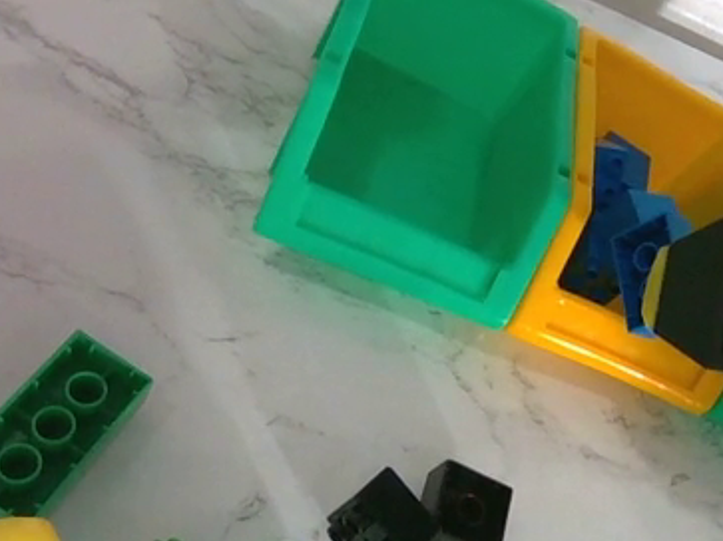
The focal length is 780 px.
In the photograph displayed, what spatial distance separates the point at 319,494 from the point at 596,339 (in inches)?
5.85

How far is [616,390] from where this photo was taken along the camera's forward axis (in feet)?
1.310

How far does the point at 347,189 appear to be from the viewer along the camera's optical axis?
395mm

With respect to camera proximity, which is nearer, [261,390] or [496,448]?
[261,390]

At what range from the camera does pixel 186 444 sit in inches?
11.75

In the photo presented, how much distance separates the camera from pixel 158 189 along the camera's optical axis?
355 millimetres

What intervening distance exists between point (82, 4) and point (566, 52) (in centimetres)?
23.7

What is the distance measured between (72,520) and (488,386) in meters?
0.188

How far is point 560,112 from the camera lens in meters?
0.370

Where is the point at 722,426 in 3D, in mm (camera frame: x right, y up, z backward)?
(204, -88, -417)

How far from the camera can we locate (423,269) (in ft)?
1.125

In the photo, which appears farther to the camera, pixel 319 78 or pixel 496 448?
pixel 496 448

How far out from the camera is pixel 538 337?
35.5 cm

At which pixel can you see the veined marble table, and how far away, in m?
[54,148], 0.346 m

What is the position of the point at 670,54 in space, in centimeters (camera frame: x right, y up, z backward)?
(25.0, 17.5, -61.7)

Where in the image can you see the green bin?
(433,128)

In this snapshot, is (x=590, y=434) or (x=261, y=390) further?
(x=590, y=434)

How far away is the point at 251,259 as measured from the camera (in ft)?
1.163

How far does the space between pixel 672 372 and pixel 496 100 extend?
191mm
